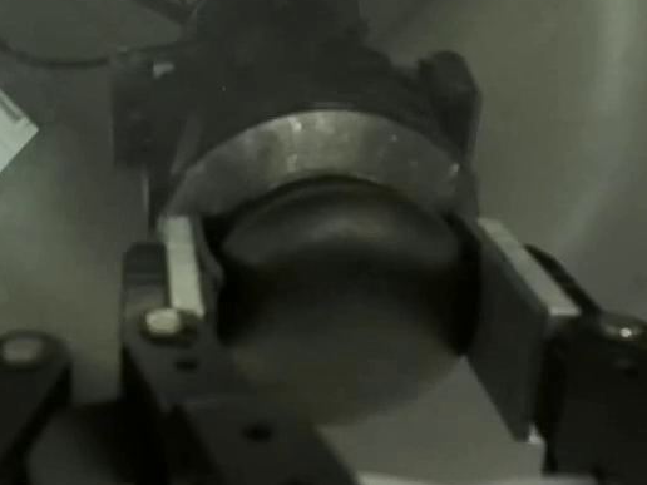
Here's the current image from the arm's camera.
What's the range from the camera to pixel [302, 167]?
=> Looks like 16.4 cm.
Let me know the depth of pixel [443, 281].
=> Pixel [443, 281] sits about 16.0 cm away.
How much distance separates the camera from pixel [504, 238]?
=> Depth: 16.4 cm.
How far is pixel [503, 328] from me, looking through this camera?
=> 15.6 cm from the camera.
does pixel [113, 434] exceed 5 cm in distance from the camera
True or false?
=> true
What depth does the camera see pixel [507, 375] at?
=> Maybe 15.4 cm.
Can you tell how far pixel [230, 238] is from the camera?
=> Close to 15.7 cm.
